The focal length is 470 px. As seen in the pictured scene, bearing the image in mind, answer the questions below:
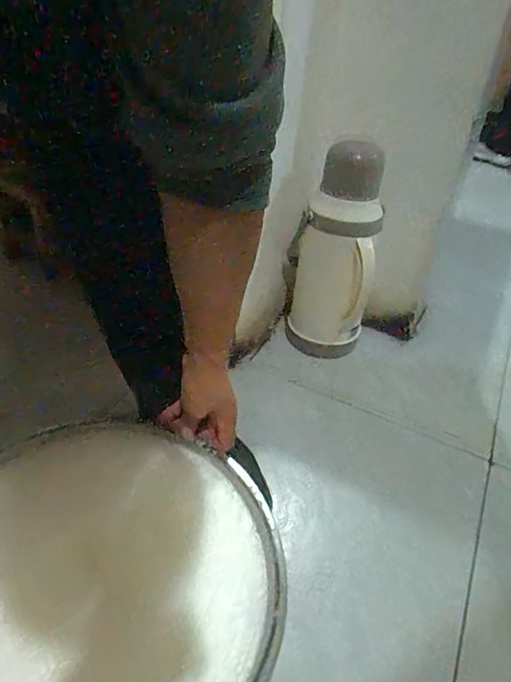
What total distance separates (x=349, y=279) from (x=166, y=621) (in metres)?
0.63

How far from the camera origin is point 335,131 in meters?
0.81

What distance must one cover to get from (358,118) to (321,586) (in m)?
0.72

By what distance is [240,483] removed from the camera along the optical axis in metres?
0.56

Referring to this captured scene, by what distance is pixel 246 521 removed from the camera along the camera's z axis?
20.70 inches

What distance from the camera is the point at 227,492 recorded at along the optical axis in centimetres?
54.9

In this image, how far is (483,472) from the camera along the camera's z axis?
2.477 ft

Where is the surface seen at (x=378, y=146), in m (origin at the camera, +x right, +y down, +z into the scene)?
(0.205, -0.325, 0.784)

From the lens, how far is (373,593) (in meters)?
0.59

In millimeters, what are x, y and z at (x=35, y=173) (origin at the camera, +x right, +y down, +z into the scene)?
(-314, -239, 671)

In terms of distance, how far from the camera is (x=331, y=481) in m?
0.73

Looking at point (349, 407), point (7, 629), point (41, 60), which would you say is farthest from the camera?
point (349, 407)

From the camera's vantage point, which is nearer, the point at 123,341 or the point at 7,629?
the point at 7,629

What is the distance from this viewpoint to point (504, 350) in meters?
1.05

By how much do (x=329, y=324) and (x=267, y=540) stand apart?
0.51 meters

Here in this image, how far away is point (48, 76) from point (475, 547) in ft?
2.81

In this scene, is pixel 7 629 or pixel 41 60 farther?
pixel 41 60

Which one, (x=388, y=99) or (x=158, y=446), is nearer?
(x=158, y=446)

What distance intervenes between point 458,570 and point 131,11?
822mm

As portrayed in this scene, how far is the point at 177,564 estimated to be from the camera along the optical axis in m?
0.49

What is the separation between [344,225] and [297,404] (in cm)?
33.9

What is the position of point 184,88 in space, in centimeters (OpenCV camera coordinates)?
(-9.3, -33.2, 61.7)

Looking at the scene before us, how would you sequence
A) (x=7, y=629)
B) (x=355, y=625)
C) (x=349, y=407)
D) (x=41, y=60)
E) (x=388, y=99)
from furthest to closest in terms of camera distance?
(x=349, y=407) → (x=388, y=99) → (x=41, y=60) → (x=355, y=625) → (x=7, y=629)
